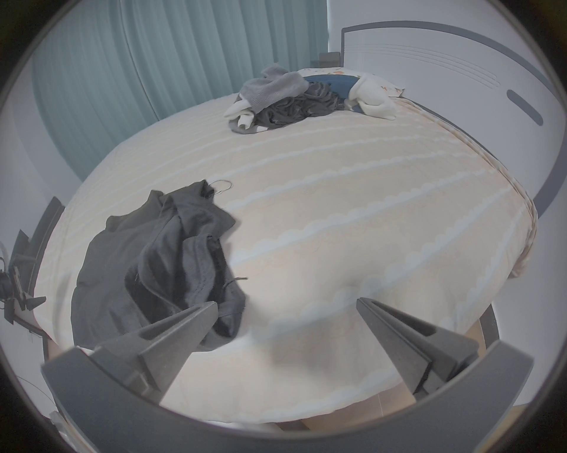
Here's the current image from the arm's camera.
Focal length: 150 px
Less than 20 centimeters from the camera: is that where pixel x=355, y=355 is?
yes
